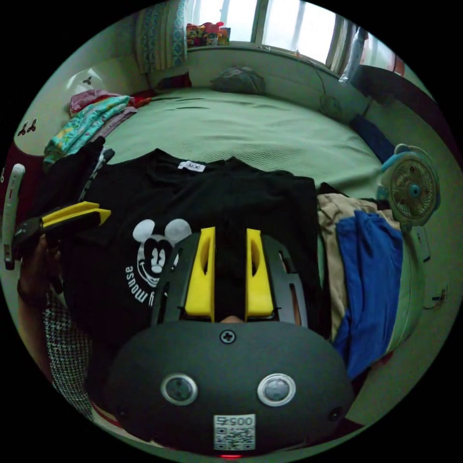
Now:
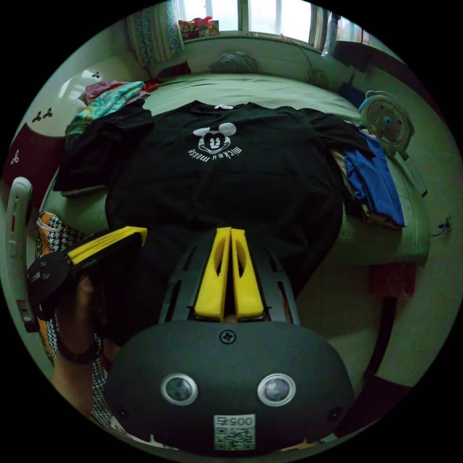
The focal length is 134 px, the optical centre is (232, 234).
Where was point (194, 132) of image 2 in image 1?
[135, 229]
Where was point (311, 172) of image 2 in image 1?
hidden
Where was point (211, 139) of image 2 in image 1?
[154, 251]
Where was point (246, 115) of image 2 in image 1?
[216, 197]
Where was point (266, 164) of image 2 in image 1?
hidden
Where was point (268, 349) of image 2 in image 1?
on the gripper
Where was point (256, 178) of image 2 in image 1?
hidden
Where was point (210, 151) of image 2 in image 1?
[149, 281]
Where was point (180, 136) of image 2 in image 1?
[121, 230]
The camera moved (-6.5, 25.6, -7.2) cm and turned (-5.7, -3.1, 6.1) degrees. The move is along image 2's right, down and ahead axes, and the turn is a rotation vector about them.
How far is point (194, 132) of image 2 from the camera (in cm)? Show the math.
In image 1: (135, 229)
Lens distortion: too large to triangulate
Depth by eye: about 28.8 cm
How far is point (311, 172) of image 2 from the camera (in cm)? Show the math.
In image 1: hidden, so can't triangulate
Depth by eye: about 23.5 cm
